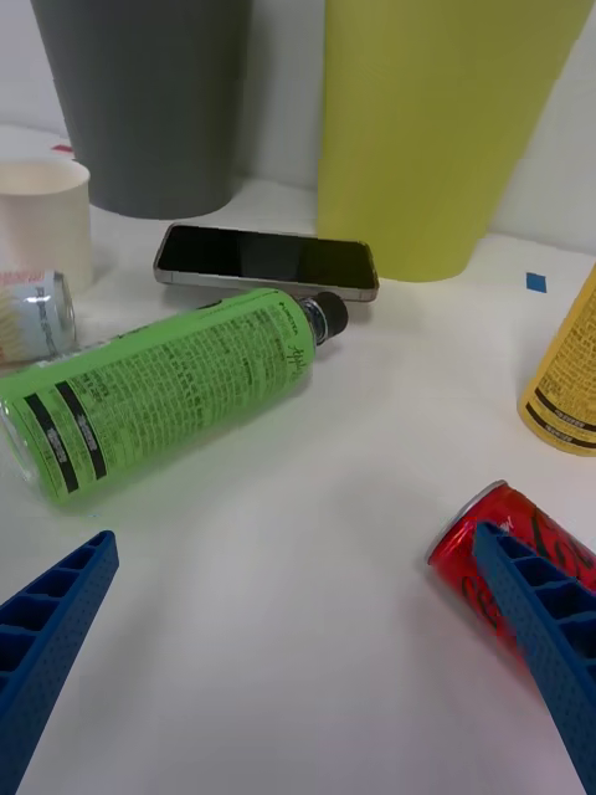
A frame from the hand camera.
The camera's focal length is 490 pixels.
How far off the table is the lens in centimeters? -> 20.9 cm
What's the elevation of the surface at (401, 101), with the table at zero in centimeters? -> 14.1 cm
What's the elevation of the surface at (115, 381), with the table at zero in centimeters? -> 6.0 cm
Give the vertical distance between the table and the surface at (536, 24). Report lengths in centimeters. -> 19.3 cm
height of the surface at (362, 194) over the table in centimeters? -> 6.7 cm
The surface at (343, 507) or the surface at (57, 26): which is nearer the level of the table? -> The surface at (343, 507)
